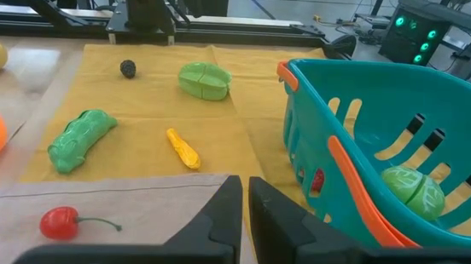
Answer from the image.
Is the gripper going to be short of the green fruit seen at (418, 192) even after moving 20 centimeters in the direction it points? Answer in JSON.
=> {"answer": false}
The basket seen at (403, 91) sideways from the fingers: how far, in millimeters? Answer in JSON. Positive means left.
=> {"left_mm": -186}
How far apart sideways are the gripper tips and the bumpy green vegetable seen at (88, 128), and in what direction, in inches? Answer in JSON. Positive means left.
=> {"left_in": 5.5}
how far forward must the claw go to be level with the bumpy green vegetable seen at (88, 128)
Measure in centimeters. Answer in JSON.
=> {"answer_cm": 16.9}
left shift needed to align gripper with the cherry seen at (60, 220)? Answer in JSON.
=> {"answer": true}
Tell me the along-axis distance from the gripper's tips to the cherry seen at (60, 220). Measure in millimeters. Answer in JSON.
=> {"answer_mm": 73}
